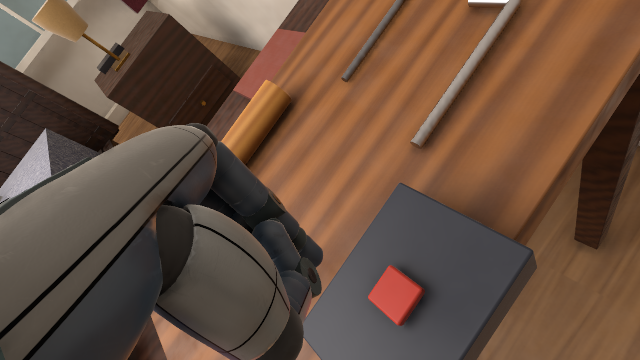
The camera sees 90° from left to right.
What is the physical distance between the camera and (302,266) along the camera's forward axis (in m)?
0.133

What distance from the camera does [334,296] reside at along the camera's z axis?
0.796 ft

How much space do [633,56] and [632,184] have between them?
825 mm

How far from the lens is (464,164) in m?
0.275

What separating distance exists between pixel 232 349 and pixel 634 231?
3.473 ft

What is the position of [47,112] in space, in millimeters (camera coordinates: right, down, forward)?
(-1710, -424, 2032)

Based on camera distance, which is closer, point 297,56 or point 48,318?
point 48,318

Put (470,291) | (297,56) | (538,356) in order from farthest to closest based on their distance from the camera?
(538,356), (297,56), (470,291)

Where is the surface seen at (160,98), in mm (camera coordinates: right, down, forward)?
(-947, -484, 1921)

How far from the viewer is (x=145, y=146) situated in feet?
0.299

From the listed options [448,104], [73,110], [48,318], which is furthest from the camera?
[73,110]

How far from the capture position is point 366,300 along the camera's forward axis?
0.748ft

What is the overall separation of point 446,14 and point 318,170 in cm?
22.5

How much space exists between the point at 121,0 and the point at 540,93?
3.445 metres

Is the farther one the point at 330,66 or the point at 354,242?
the point at 330,66

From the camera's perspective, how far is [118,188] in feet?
0.235

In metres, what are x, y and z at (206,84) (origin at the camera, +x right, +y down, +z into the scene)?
(-0.715, -0.601, 2.038)

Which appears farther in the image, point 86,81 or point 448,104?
point 86,81

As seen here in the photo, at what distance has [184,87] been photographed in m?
1.979

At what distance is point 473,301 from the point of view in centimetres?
19.2

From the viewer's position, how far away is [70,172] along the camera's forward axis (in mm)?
77

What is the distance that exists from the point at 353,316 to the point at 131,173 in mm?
192

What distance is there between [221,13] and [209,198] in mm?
2273
